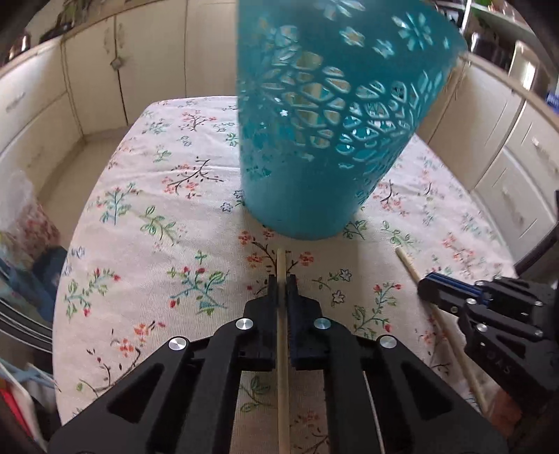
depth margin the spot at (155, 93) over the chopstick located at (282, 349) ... 673 mm
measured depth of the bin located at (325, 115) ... 77 mm
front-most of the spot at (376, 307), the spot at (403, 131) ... the spot at (403, 131)
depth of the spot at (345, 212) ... 136 mm
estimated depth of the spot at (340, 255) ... 153 mm
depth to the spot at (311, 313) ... 88 mm
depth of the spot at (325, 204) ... 123 mm
